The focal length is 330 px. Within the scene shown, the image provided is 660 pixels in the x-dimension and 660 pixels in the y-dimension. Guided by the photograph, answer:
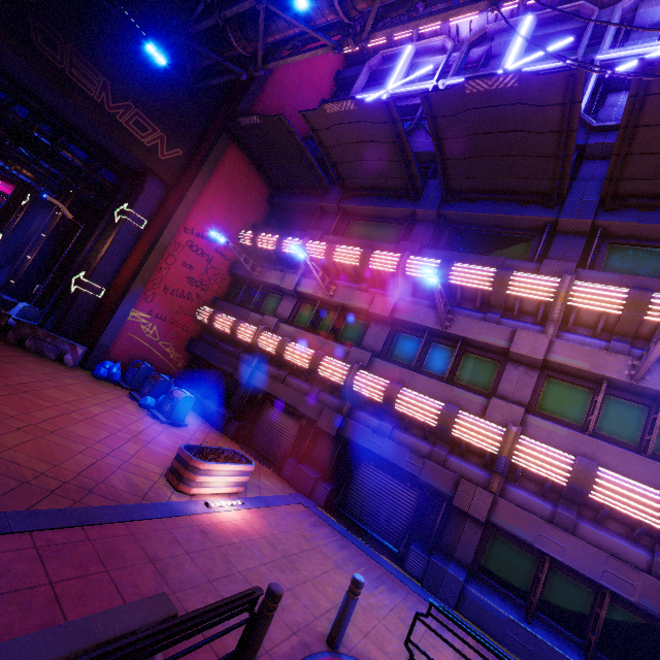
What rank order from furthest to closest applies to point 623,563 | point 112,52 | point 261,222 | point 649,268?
point 261,222, point 112,52, point 649,268, point 623,563

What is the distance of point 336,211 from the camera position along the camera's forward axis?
16.2 meters

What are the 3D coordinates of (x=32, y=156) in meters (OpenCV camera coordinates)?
(-13.98, -8.17, 15.51)

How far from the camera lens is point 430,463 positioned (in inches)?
388

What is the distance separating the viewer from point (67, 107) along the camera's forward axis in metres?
13.4

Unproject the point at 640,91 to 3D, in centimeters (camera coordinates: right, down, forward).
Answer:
(691, -530, 733)

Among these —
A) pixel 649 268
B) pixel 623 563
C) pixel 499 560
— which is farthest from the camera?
pixel 649 268

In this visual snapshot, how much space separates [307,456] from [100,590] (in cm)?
841

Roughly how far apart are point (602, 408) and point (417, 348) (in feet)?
18.0

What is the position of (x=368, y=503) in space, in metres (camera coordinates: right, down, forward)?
(1.27, 5.70, 10.82)

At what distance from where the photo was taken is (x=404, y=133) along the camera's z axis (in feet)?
37.7

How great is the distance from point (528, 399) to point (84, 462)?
1140 cm

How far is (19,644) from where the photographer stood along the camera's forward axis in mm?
2547

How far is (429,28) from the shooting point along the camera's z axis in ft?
56.0

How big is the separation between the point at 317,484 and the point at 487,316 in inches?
316

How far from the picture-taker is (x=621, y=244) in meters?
10.2

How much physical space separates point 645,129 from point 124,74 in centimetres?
1835

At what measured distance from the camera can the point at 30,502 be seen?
527 centimetres

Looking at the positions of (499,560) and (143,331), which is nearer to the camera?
(499,560)

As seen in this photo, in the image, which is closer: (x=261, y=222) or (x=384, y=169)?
(x=384, y=169)

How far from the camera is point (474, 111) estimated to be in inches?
379

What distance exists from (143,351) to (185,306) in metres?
2.83
